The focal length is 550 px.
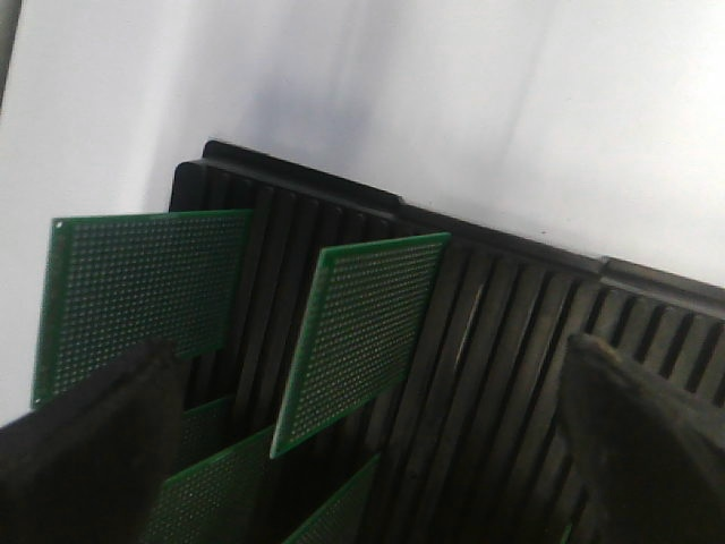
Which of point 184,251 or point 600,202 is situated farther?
point 600,202

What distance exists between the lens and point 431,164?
23.6 cm

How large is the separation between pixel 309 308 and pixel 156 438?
0.183ft

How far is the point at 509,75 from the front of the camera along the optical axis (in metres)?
0.227

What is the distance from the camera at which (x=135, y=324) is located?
0.188m

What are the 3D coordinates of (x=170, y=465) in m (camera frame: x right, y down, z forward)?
(-0.035, 0.040, 0.102)

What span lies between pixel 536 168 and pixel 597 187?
2.5 centimetres

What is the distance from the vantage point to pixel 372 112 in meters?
0.239

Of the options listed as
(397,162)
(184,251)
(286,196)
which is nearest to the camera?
(184,251)

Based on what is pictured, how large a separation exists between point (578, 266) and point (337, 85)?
0.124 metres

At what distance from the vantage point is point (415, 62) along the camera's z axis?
0.767ft

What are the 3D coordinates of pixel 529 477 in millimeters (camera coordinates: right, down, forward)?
(62, 86, 209)

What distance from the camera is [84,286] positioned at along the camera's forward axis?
0.168 meters

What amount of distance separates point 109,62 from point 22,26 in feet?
0.165

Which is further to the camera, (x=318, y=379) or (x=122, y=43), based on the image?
(x=122, y=43)

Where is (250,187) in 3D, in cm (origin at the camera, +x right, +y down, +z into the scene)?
(-4.4, -2.3, 21.6)

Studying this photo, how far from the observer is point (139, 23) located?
10.13 inches

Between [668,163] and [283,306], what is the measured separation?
16.1cm

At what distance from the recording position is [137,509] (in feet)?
0.289

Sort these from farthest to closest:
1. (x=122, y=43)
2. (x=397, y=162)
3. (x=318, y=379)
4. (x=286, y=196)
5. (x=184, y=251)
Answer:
(x=122, y=43)
(x=397, y=162)
(x=286, y=196)
(x=184, y=251)
(x=318, y=379)

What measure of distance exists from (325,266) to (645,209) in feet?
0.480

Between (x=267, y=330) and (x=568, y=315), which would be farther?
(x=267, y=330)

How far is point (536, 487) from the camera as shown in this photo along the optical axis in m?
0.209
